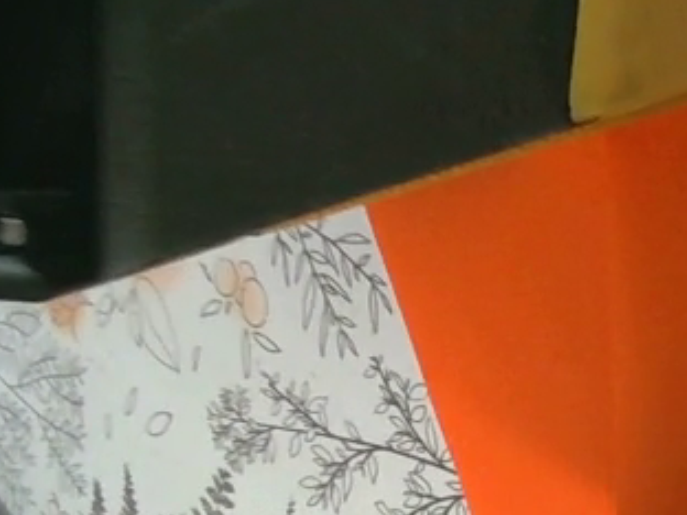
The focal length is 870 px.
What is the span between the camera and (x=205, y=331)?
0.187 meters

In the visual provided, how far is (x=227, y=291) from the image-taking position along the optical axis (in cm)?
18.0

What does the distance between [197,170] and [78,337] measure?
18.5 centimetres

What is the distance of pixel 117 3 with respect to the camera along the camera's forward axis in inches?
2.44

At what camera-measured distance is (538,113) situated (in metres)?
0.061

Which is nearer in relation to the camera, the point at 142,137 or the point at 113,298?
the point at 142,137

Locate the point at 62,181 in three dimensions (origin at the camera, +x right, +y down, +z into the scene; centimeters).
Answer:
(-2.1, -0.6, 6.8)

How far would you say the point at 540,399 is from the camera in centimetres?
11.9

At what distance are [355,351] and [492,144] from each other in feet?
0.303

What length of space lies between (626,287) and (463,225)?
0.029m

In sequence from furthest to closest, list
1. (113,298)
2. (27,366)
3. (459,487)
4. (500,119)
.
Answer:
(27,366) → (113,298) → (459,487) → (500,119)

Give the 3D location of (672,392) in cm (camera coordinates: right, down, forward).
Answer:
(4.0, 1.7, 10.2)

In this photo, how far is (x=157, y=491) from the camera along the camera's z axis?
0.678ft

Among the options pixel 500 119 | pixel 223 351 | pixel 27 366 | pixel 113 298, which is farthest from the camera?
pixel 27 366

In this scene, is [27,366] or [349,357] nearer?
[349,357]

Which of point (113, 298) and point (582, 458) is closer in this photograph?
point (582, 458)

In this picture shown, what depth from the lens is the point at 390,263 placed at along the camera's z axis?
0.142m

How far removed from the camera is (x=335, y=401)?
6.11 inches

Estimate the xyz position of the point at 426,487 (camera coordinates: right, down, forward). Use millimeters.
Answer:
(13, 38, 139)

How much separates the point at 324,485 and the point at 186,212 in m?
0.106

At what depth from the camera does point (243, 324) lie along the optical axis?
0.176m

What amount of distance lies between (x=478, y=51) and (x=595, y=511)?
75mm
